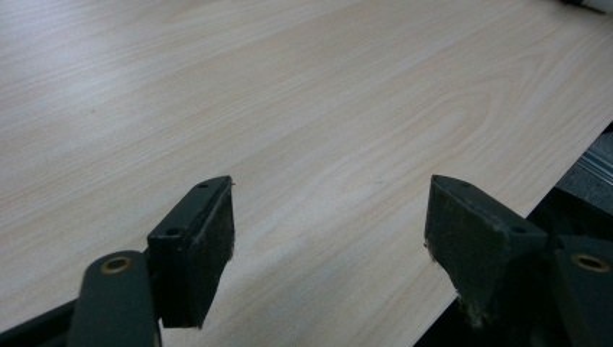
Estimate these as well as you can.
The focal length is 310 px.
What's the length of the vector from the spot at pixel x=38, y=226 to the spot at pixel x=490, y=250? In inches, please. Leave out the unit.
6.5
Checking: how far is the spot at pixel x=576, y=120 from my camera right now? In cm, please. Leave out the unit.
20.0
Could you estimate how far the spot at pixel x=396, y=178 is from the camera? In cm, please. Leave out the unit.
16.1
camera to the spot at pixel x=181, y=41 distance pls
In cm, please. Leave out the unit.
20.8
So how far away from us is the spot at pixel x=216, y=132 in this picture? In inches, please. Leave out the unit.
6.6
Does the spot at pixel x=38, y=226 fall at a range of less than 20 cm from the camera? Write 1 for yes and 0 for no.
1
